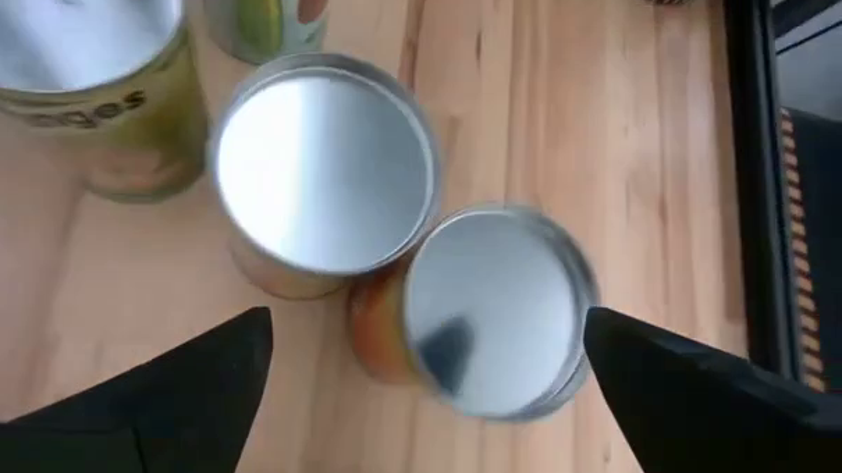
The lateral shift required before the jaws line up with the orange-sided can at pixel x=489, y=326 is 1.9 centimeters right.
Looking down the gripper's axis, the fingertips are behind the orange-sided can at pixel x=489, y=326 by 2.7 centimeters.
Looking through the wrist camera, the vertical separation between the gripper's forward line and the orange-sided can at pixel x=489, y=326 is 1.7 centimeters down.
